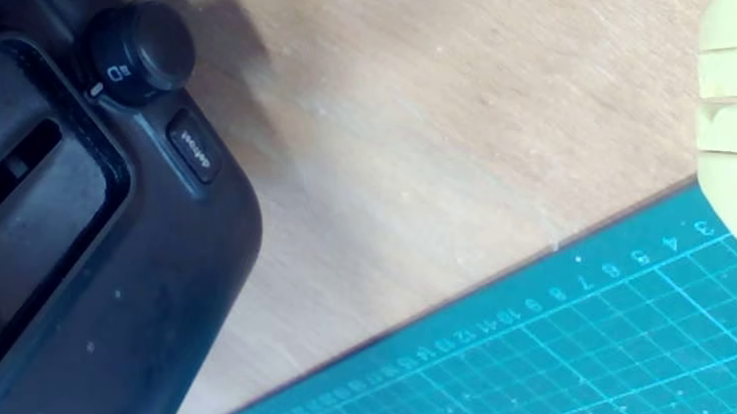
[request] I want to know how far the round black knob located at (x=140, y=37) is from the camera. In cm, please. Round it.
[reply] The range from the camera to the round black knob located at (x=140, y=37) is 26 cm.
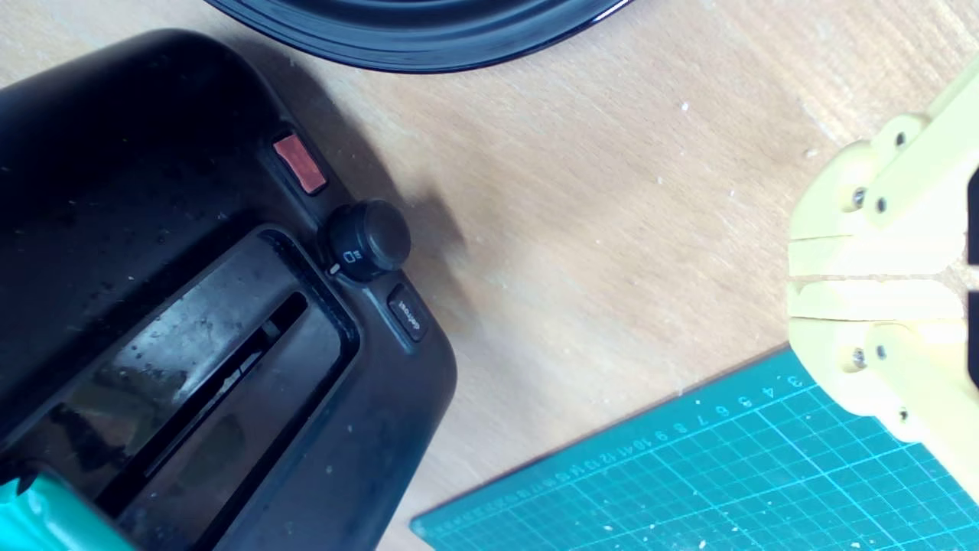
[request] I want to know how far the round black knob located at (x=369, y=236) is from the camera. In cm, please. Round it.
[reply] The range from the camera to the round black knob located at (x=369, y=236) is 25 cm.
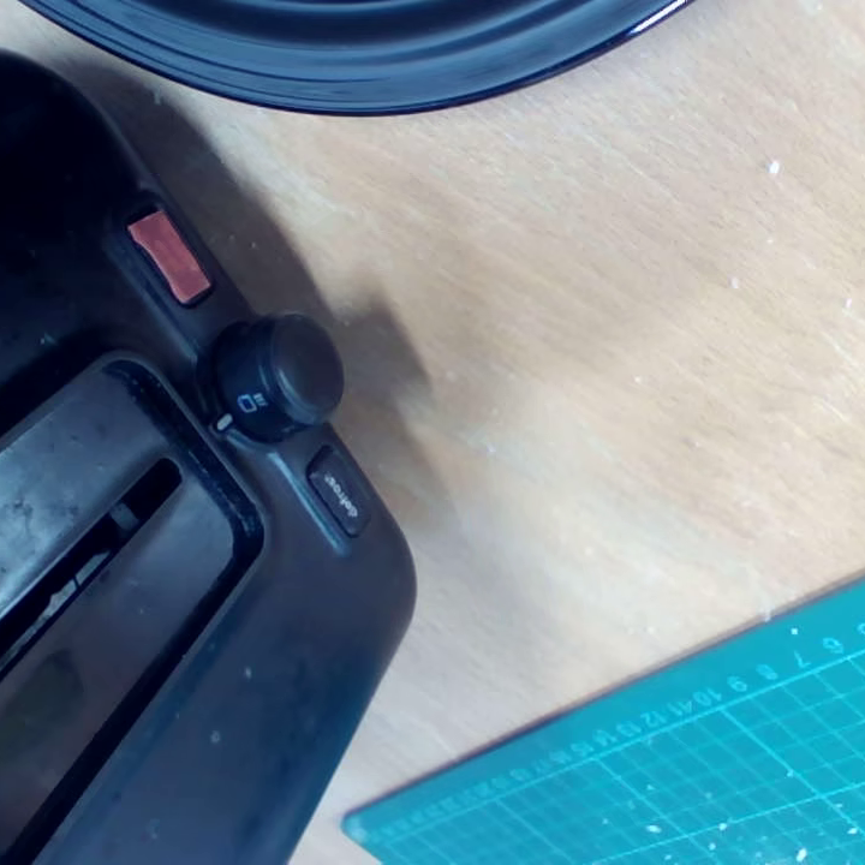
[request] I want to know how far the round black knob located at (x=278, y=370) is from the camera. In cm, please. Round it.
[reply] The range from the camera to the round black knob located at (x=278, y=370) is 25 cm.
